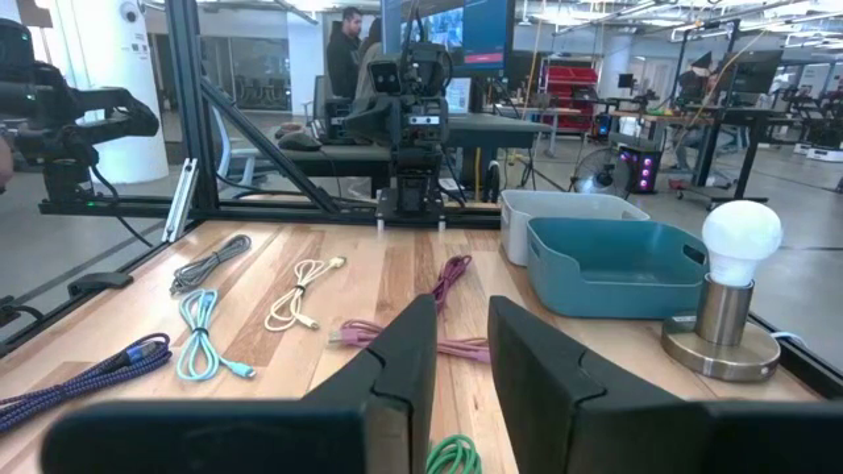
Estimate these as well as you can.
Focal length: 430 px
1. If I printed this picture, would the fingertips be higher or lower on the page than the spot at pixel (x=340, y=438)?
higher
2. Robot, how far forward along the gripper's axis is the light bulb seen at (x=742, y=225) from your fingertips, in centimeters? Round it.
25
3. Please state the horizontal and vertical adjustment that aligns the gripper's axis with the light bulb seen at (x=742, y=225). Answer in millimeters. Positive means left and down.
-265, 63
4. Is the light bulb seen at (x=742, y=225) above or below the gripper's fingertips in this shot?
above
